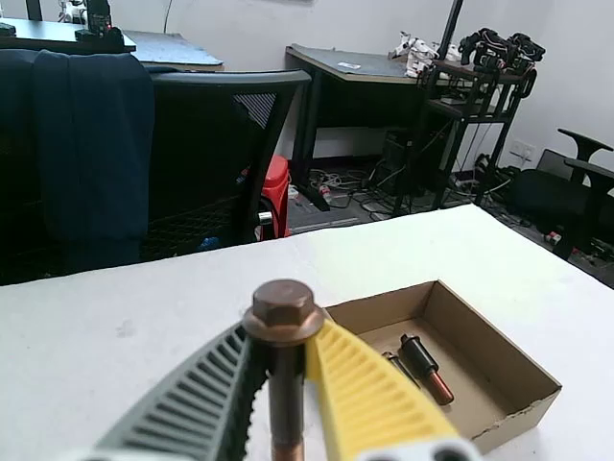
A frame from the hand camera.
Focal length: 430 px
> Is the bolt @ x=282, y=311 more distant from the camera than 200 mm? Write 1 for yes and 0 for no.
0
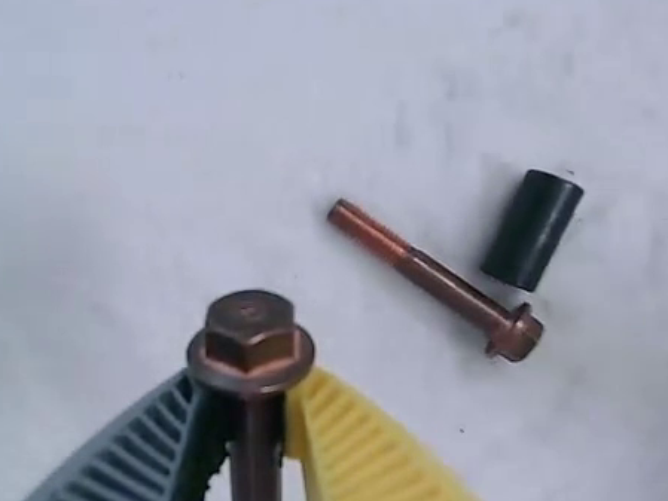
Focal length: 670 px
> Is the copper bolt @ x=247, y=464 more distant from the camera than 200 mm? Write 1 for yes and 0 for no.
0
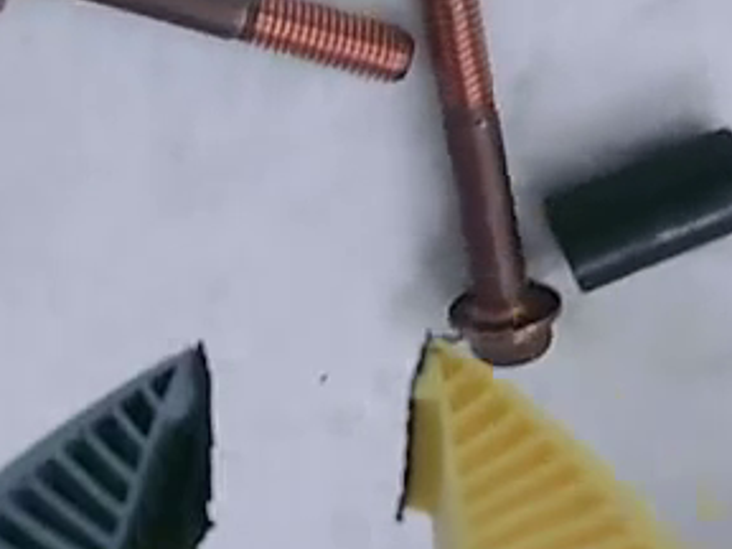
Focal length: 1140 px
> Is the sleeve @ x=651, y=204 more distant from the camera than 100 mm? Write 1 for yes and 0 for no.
1
